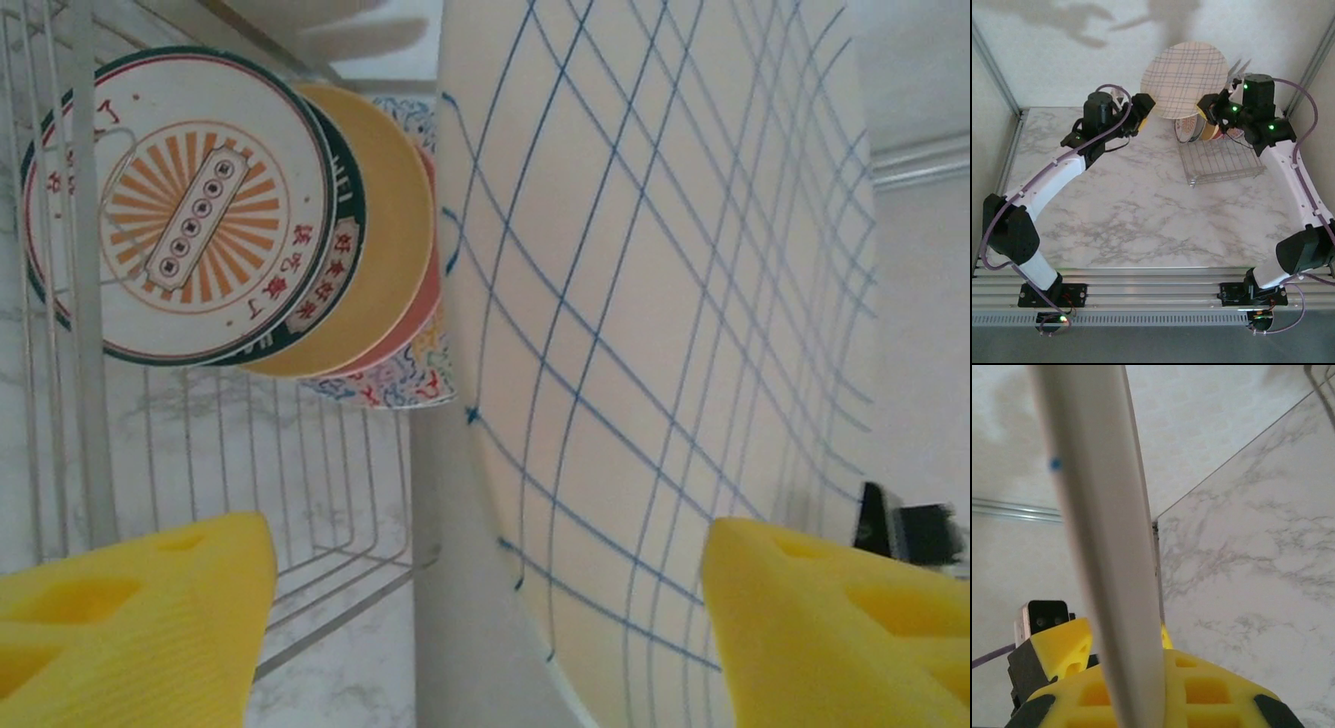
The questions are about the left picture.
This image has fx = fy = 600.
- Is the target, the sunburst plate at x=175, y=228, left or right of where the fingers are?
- Should be left.
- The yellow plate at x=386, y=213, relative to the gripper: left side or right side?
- Hmm, left.
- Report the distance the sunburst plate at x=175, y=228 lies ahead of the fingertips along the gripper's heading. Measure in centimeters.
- The sunburst plate at x=175, y=228: 25.7 cm.
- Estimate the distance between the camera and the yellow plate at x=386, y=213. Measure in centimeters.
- I'd say 37.7 cm.
